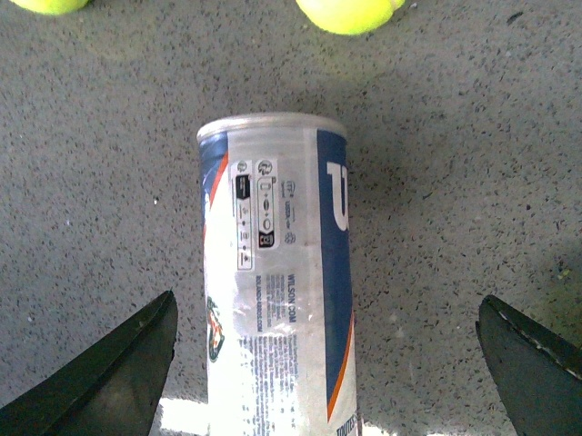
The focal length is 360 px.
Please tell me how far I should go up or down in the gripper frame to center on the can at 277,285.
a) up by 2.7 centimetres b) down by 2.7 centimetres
b

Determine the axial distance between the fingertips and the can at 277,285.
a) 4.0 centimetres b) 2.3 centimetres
a

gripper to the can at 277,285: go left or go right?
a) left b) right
a

